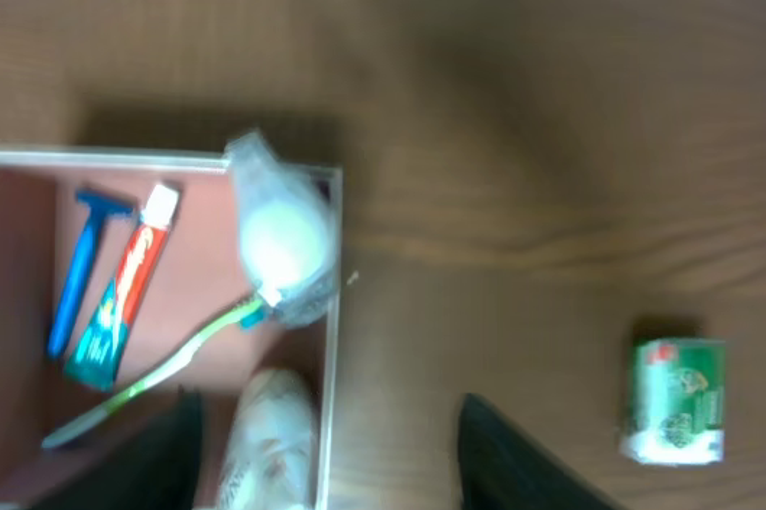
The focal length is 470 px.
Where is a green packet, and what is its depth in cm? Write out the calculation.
Location: (674, 432)
Endpoints: (672, 338), (672, 464)
Apparent size = 464 - 338 = 126 px
Actual size ≈ 9.0 cm
Distance = focal length * actual size / apparent size = 470 * 9.0 / 126 = 33.6 cm
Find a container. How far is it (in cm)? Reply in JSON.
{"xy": [22, 215], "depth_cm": 27.9}
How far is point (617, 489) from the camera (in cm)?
35.9
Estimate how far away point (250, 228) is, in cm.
16.9
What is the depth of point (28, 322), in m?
0.295
